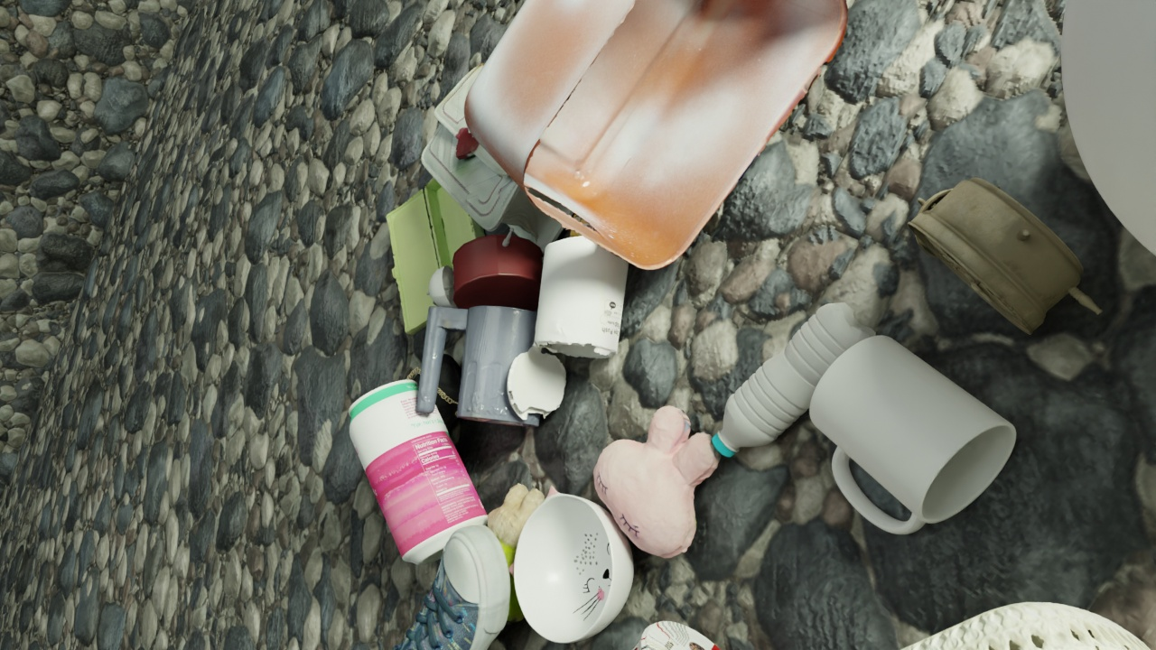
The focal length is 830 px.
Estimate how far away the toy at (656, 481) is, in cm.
64.3
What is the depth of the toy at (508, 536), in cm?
75.0
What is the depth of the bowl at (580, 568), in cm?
67.7
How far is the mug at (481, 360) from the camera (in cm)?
78.9
